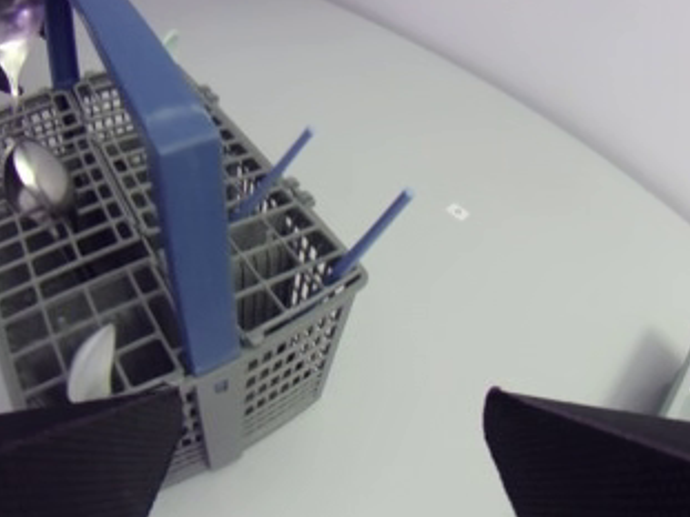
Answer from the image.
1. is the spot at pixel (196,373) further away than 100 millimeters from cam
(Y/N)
Y.
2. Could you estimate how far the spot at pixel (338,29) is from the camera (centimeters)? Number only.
66.5
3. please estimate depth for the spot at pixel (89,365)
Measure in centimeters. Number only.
16.7
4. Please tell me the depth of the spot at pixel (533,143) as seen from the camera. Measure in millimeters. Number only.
546
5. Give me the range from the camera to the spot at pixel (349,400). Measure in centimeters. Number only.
30.0
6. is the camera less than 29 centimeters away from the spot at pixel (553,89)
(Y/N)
N.
